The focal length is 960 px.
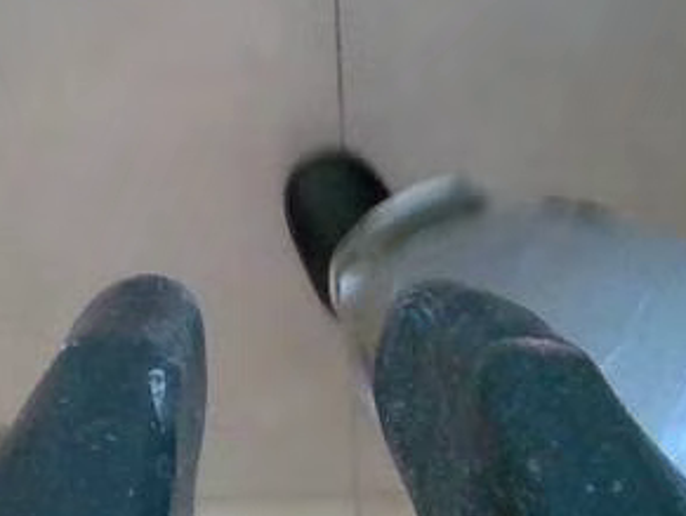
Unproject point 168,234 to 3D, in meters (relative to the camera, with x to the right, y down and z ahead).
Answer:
(-0.118, -0.015, 0.628)

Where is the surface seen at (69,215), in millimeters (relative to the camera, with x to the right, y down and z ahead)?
(-185, -28, 620)

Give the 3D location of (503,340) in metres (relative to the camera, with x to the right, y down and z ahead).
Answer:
(0.013, 0.007, 0.080)

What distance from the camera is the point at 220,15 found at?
2.025 ft

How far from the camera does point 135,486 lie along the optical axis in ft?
0.198

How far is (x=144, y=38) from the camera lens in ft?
2.012

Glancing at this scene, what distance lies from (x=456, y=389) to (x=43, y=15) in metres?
0.590

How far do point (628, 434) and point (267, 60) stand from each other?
0.578 meters

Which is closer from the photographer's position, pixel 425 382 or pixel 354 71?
pixel 425 382

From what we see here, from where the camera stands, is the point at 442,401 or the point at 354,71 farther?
the point at 354,71

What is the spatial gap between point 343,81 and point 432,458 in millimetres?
562

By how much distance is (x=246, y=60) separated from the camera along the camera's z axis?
623 mm

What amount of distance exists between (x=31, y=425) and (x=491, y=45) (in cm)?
60.3

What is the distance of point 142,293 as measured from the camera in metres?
0.082

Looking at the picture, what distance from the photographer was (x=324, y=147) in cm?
63.4

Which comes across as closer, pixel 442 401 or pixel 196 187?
pixel 442 401

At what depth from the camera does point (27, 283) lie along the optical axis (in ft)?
2.040

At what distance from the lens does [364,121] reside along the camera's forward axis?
0.635m

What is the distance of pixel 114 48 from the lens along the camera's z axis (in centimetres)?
61.1

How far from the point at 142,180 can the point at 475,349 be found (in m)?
0.565

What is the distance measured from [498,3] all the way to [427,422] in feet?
1.914
